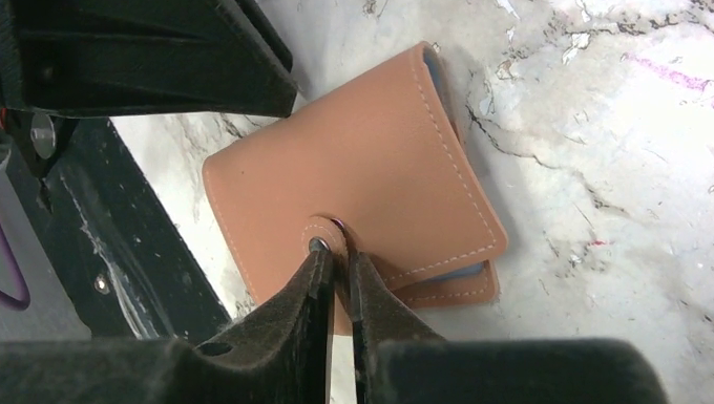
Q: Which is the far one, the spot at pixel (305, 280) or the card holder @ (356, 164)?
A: The card holder @ (356, 164).
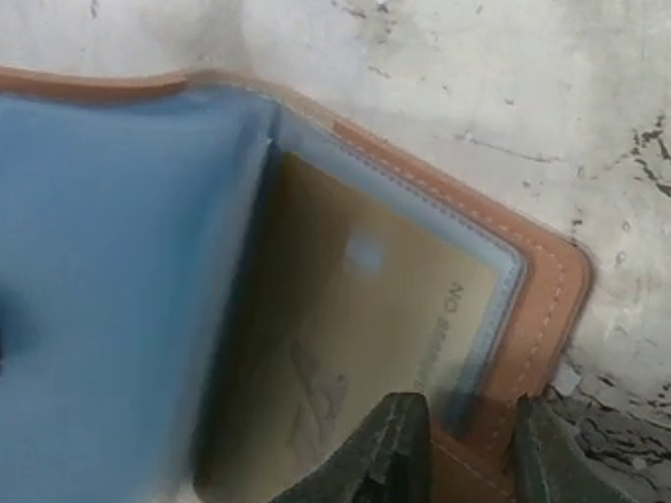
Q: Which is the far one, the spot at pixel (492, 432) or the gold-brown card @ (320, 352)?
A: The gold-brown card @ (320, 352).
